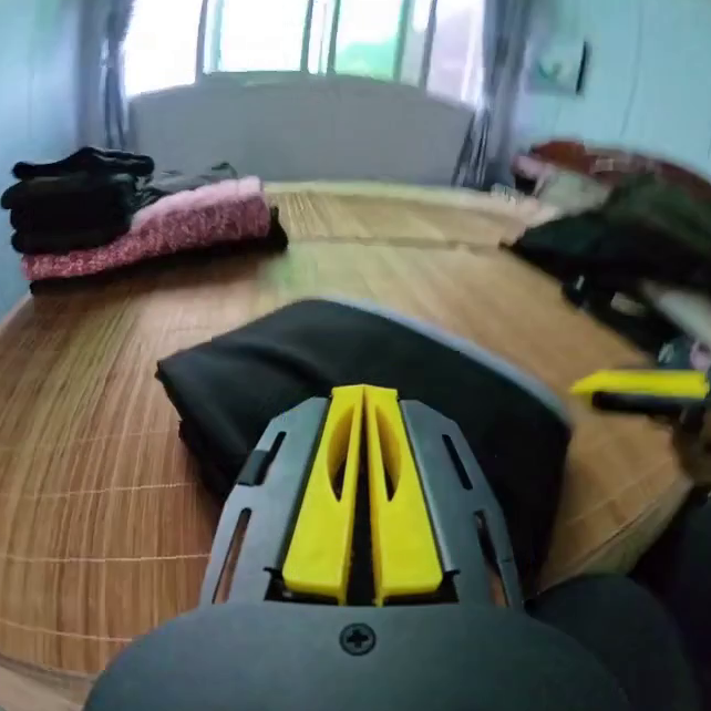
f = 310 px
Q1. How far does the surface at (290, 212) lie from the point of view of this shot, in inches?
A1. Approx. 39.2 inches.

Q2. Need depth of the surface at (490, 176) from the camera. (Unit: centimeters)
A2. Approx. 236.6 centimeters.

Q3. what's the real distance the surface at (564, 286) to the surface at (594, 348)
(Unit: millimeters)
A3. Approx. 298 millimeters.

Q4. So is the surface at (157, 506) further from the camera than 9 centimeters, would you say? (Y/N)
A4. Y.

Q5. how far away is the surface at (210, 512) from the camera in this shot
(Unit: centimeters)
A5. Approx. 23.8 centimeters.

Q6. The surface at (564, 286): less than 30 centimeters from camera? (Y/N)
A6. N.

